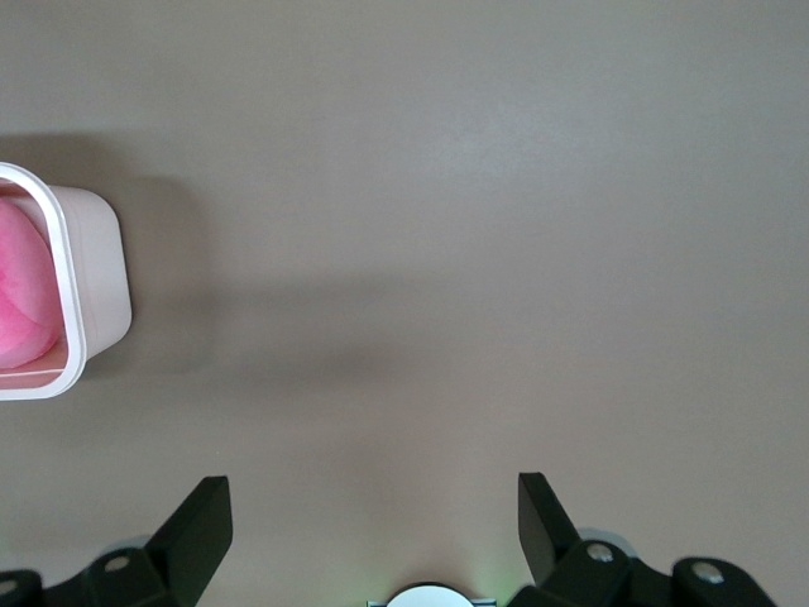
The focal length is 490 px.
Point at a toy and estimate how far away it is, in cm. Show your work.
Pixel: (24, 296)
Opposite edges: (31, 221), (31, 361)
Span in pixels = 361 − 221 = 140 px
True span ≈ 15.2 cm
Distance = focal length × true span ÷ span in pixels = 490 × 15.2 ÷ 140 = 53.2 cm
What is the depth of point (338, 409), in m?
0.638
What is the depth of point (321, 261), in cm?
59.9
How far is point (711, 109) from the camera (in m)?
0.547
